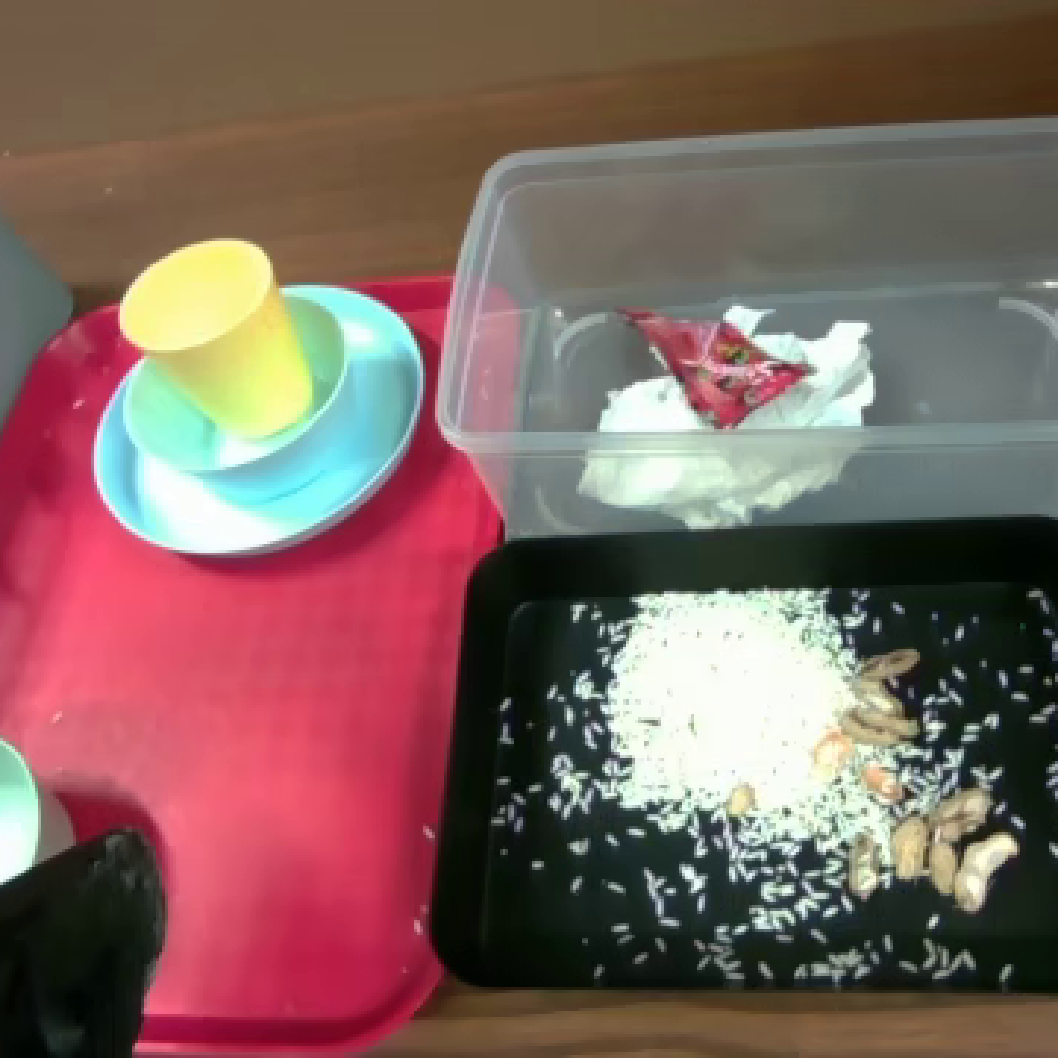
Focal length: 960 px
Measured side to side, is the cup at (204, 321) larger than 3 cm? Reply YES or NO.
YES
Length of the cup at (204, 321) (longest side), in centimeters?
9.7 cm
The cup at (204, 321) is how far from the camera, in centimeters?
46.0 cm
